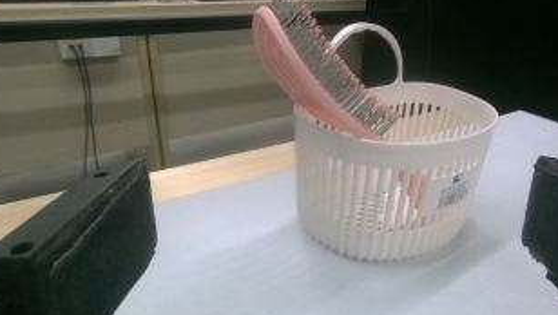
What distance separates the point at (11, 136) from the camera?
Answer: Roughly 124.6 centimetres.
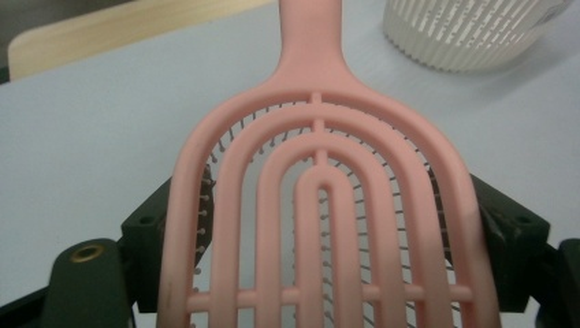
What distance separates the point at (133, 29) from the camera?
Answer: Roughly 31.0 centimetres.
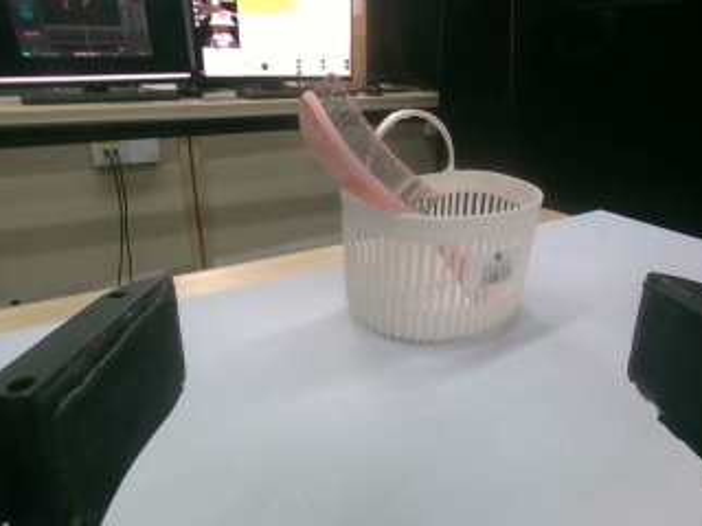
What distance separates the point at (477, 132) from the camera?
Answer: Roughly 149.9 centimetres.
